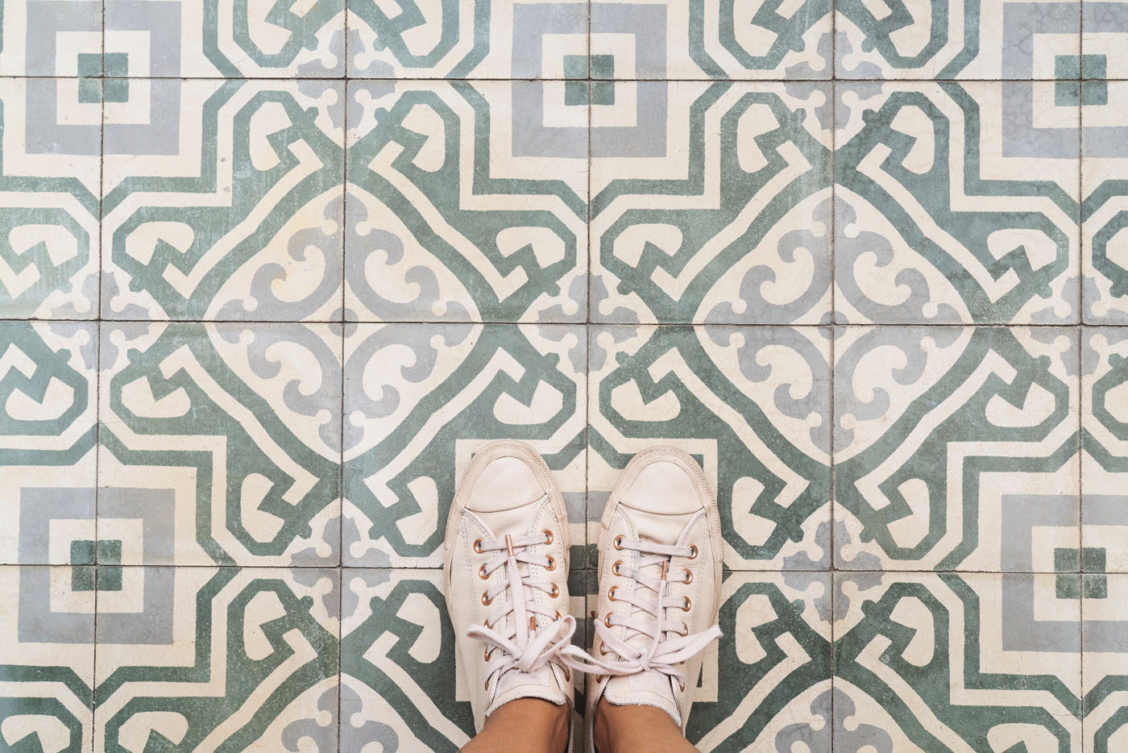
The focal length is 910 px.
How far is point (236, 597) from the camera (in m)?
0.74
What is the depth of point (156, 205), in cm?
74.7
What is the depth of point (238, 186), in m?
0.75
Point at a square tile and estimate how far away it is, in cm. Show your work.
Pixel: (723, 428)
Edge pixels: (592, 330), (829, 507)
Apparent size = √((829 − 592)² + (507 − 330)²) = 296 px
Real size ≈ 24.1 cm
Depth = focal length × real size / apparent size = 910 × 24.1 / 296 = 74.1 cm
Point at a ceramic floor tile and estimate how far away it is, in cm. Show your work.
Pixel: (450, 422)
Edge pixels: (346, 497), (583, 334)
Apparent size = √((583 − 346)² + (497 − 334)²) = 288 px
Real size ≈ 23.4 cm
Depth = focal length × real size / apparent size = 910 × 23.4 / 288 = 73.9 cm
